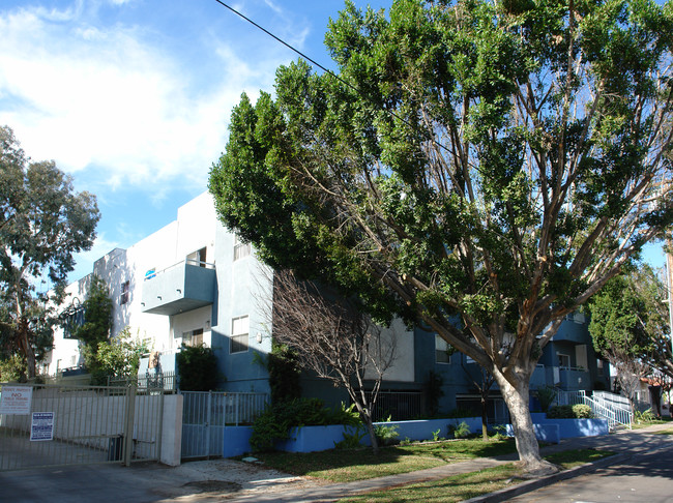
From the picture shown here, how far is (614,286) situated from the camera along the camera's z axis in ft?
101

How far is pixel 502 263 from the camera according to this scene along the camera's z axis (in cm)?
1156

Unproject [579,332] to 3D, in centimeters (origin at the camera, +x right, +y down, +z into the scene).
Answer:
(1468, 491, 3256)

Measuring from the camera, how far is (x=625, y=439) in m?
19.9

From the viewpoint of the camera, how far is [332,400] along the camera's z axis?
17.8m

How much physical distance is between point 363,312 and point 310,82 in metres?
6.32

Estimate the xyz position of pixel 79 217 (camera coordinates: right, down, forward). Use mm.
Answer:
(-15114, -1977, 31641)

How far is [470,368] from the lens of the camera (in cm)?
2322

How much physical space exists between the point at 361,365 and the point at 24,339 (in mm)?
23729

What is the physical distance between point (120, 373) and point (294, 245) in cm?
1370

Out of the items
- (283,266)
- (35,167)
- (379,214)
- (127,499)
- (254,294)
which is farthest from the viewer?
(35,167)

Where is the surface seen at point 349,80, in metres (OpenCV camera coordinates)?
(0.28, -3.75, 11.80)

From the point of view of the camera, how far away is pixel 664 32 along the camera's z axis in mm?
11312

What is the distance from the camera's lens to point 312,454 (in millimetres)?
14297

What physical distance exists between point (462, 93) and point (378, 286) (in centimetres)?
484

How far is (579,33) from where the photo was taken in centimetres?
1148

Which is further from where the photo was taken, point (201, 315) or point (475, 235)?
point (201, 315)

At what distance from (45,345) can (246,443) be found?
21.7 metres

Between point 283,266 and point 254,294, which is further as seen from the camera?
point 254,294

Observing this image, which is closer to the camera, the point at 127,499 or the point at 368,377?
the point at 127,499

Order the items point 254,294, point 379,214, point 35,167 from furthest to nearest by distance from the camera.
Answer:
point 35,167, point 254,294, point 379,214

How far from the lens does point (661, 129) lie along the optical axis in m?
13.4

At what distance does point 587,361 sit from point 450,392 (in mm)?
15997
